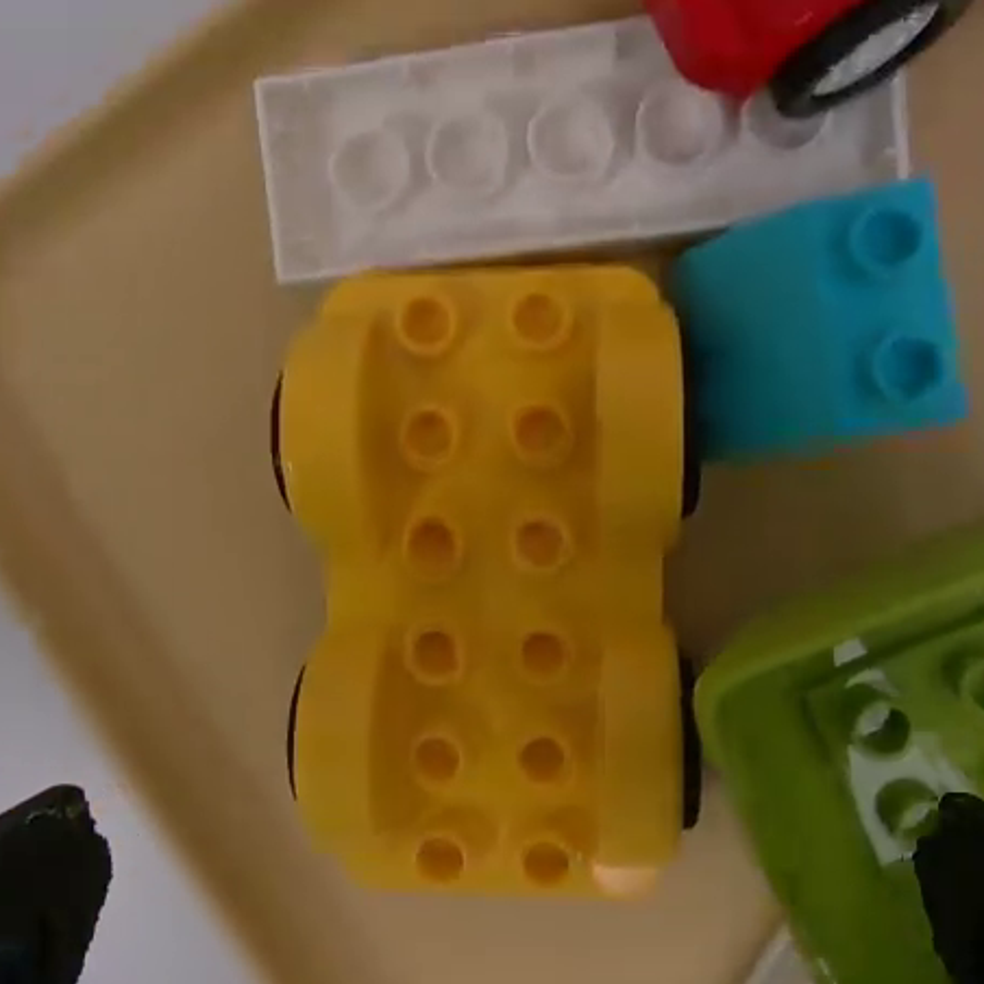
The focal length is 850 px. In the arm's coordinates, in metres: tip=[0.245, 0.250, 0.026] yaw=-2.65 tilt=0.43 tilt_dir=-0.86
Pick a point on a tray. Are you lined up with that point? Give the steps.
Tray: at (118, 286)
Going straight down, the gripper lands at: (529, 752)
Error right in the image ≈ -0.076 m
Error up in the image ≈ 0.077 m
Image right, in the arm's axes = (cos(yaw), sin(yaw)) = (cos(-2.65), sin(-2.65)) = (-0.882, -0.472)
Image up, in the arm's axes = (-sin(yaw), cos(yaw)) = (0.472, -0.882)
Move = error right · image right + error up · image up = -0.076 · (-0.882, -0.472) + 0.077 · (0.472, -0.882) = (0.103, -0.032) m
Goal = tip + move = (0.245, 0.250) + (0.103, -0.032) = (0.348, 0.218) m
Length of the move = √(0.103² + (-0.032)²) = 0.108 m
Lined up (within 0.02 m)? 0.108 ≥ 0.02, so no
